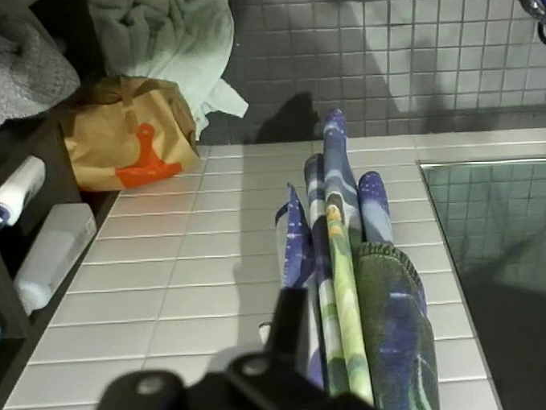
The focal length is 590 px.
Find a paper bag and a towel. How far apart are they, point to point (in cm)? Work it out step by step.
Paper bag: pixel (129, 125), depth ≈ 102.9 cm
Towel: pixel (161, 12), depth ≈ 110.7 cm
Offset in the image plane ≈ 23.0 cm
Depth offset = 110.7 − 102.9 = 7.8 cm
Total distance = √(offset in the image plane² + depth offset²) = √(23.0² + 7.8²) = 24.3 cm
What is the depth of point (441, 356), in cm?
80.5
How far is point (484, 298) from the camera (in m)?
1.758
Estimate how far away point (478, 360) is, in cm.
79.5
